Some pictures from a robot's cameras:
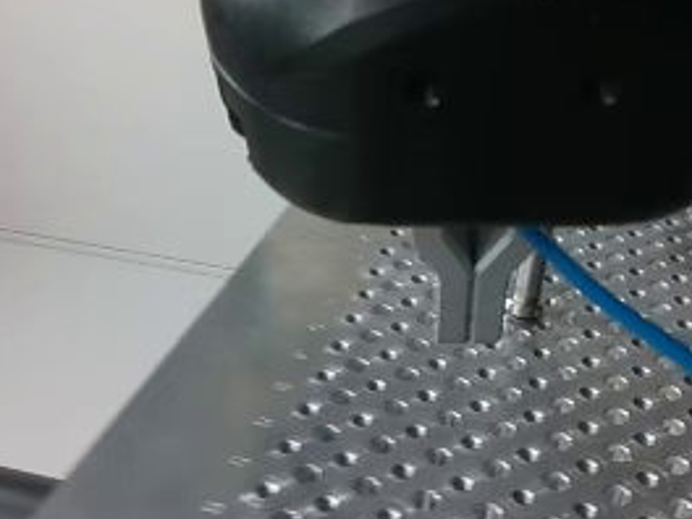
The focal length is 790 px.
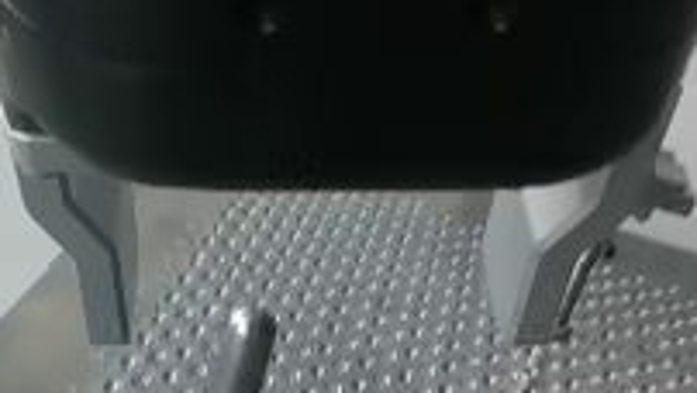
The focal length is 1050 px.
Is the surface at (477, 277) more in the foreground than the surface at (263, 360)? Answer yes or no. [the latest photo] no
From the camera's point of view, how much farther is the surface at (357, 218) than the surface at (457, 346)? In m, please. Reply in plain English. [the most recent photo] The front-to-back separation from the surface at (457, 346) back to the surface at (357, 218) is 0.10 m.
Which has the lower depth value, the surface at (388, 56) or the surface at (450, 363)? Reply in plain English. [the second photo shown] Between the surface at (388, 56) and the surface at (450, 363), the lens is nearest to the surface at (388, 56).
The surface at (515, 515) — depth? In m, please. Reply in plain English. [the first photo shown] Seen from the camera, the surface at (515, 515) lies at a depth of 0.25 m.
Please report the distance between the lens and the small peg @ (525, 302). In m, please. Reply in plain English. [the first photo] The small peg @ (525, 302) is at a depth of 0.34 m.
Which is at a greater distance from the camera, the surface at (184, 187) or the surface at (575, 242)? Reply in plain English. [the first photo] Between the surface at (184, 187) and the surface at (575, 242), the more distant from the lens is the surface at (184, 187).
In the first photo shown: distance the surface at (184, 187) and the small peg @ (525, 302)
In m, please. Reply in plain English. The distance from the surface at (184, 187) to the small peg @ (525, 302) is 1.25 m.
